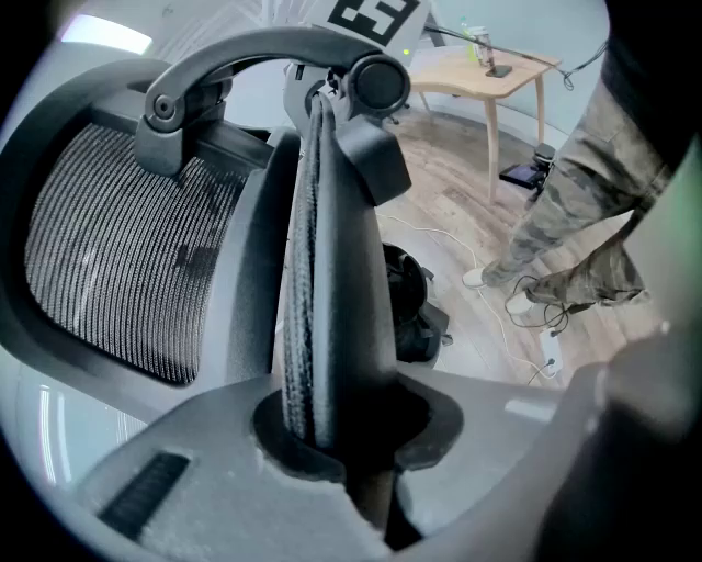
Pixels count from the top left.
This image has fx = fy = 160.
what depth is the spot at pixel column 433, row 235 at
1041 mm, roughly.

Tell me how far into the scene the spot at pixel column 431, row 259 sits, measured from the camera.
That's 1010 mm.

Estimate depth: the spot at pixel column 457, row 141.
1087 mm.

